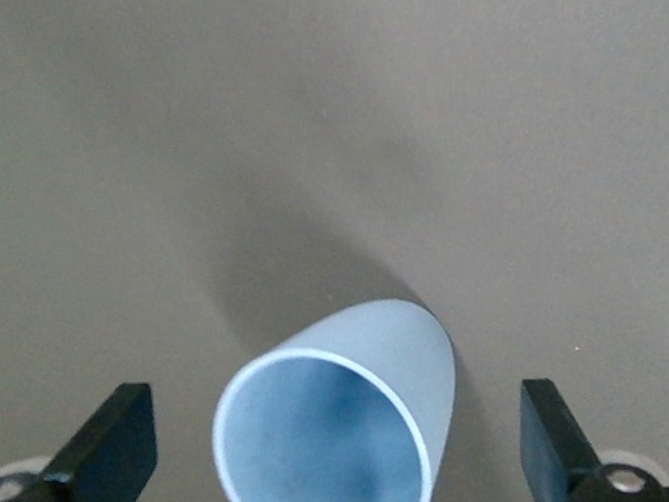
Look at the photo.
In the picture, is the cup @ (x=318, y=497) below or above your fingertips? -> below
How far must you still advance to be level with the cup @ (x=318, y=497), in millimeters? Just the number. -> 58
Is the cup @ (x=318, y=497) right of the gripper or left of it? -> left
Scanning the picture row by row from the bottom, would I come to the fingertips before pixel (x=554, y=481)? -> no
